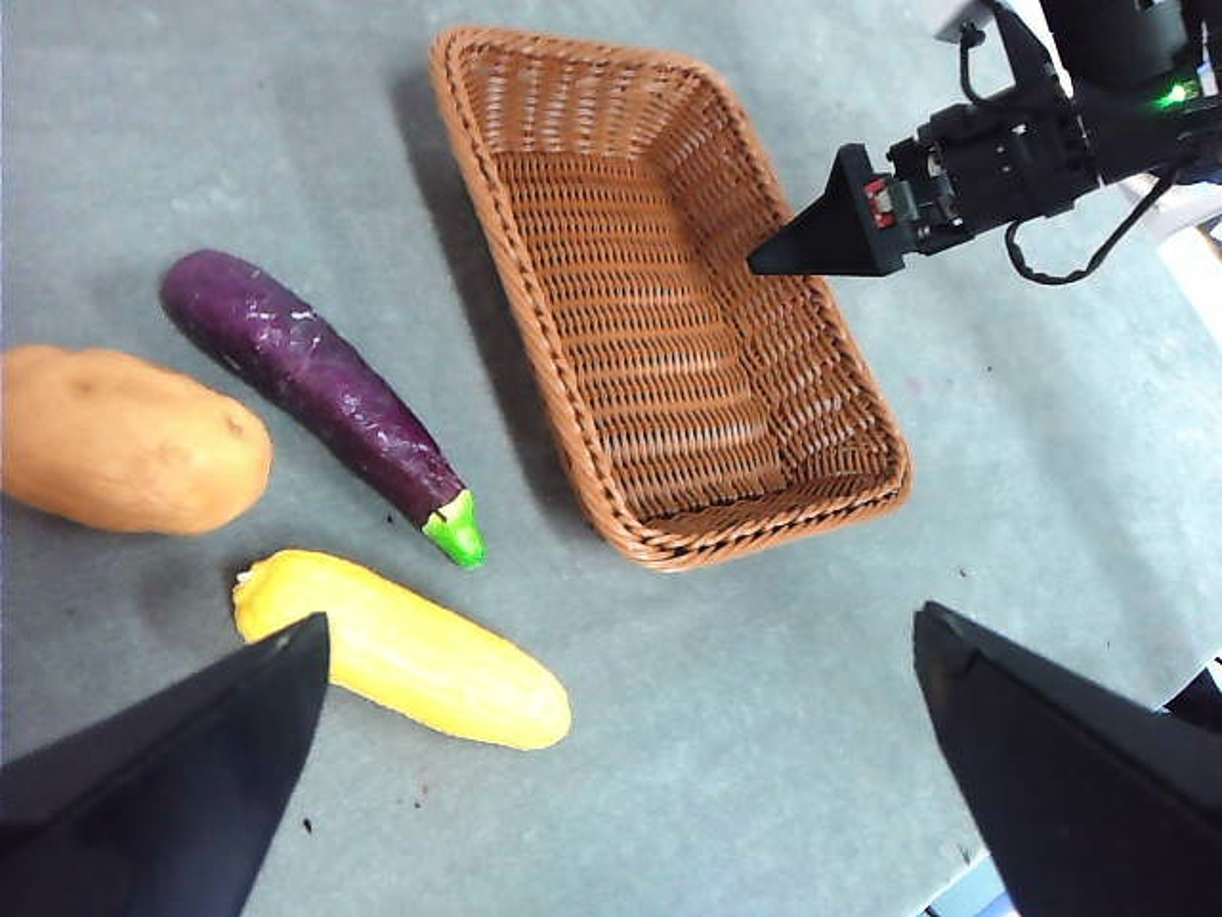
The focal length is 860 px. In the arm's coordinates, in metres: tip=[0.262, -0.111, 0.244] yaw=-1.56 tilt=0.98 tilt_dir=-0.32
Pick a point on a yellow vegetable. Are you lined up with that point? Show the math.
Yellow vegetable: at (407, 654)
Where the gripper would land, going straight down: (344, 841)
Error right in the image ≈ 0.006 m
Error up in the image ≈ 0.056 m
Image right, in the arm's axes = (cos(yaw), sin(yaw)) = (cos(-1.56), sin(-1.56)) = (0.011, -1.000)
Image up, in the arm's axes = (-sin(yaw), cos(yaw)) = (1.000, 0.011)
Move = error right × image right + error up × image up = 0.006 × (0.011, -1.000) + 0.056 × (1.000, 0.011) = (0.056, -0.005) m
Goal = tip + move = (0.262, -0.111) + (0.056, -0.005) = (0.318, -0.116) m
Length of the move = √(0.056² + (-0.005)²) = 0.056 m
Lined up (within 0.02 m)? 0.056 ≥ 0.02, so no
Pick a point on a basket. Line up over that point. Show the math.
Basket: at (669, 287)
Where the gripper would land, going straight down: (344, 841)
Error right in the image ≈ 0.136 m
Error up in the image ≈ 0.308 m
Image right, in the arm's axes = (cos(yaw), sin(yaw)) = (cos(-1.56), sin(-1.56)) = (0.011, -1.000)
Image up, in the arm's axes = (-sin(yaw), cos(yaw)) = (1.000, 0.011)
Move = error right × image right + error up × image up = 0.136 × (0.011, -1.000) + 0.308 × (1.000, 0.011) = (0.309, -0.133) m
Goal = tip + move = (0.262, -0.111) + (0.309, -0.133) = (0.571, -0.244) m
Length of the move = √(0.309² + (-0.133)²) = 0.336 m
Lined up before moving (within 0.02 m)? 0.336 ≥ 0.02, so no
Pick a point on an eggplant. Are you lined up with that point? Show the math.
Eggplant: at (316, 396)
Where the gripper would land, going straight down: (344, 841)
Error right in the image ≈ -0.043 m
Error up in the image ≈ 0.156 m
Image right, in the arm's axes = (cos(yaw), sin(yaw)) = (cos(-1.56), sin(-1.56)) = (0.011, -1.000)
Image up, in the arm's axes = (-sin(yaw), cos(yaw)) = (1.000, 0.011)
Move = error right × image right + error up × image up = -0.043 × (0.011, -1.000) + 0.156 × (1.000, 0.011) = (0.156, 0.045) m
Goal = tip + move = (0.262, -0.111) + (0.156, 0.045) = (0.418, -0.066) m
Length of the move = √(0.156² + 0.045²) = 0.162 m
Lined up (within 0.02 m)? 0.162 ≥ 0.02, so no
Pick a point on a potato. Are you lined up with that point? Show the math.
Potato: at (126, 440)
Where the gripper would land, going straight down: (344, 841)
Error right in the image ≈ -0.098 m
Error up in the image ≈ 0.109 m
Image right, in the arm's axes = (cos(yaw), sin(yaw)) = (cos(-1.56), sin(-1.56)) = (0.011, -1.000)
Image up, in the arm's axes = (-sin(yaw), cos(yaw)) = (1.000, 0.011)
Move = error right × image right + error up × image up = -0.098 × (0.011, -1.000) + 0.109 × (1.000, 0.011) = (0.108, 0.099) m
Goal = tip + move = (0.262, -0.111) + (0.108, 0.099) = (0.370, -0.012) m
Length of the move = √(0.108² + 0.099²) = 0.147 m
Lined up (within 0.02 m)? 0.147 ≥ 0.02, so no
